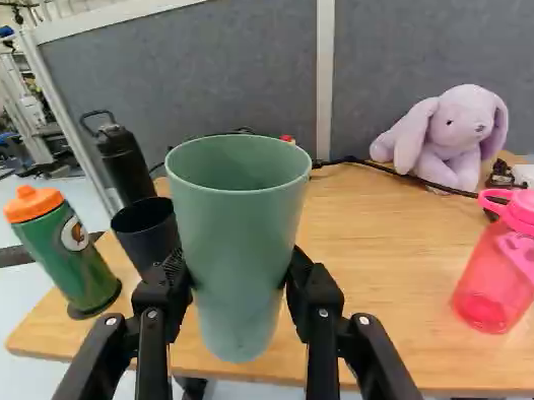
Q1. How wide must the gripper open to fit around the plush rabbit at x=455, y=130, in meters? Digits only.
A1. 0.208

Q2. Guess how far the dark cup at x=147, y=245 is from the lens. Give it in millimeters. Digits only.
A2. 298

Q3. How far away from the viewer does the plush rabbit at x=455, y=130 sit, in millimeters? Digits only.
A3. 455

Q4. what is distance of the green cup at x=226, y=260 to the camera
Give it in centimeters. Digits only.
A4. 12.7

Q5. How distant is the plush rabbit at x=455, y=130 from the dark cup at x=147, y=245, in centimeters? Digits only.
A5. 58.1

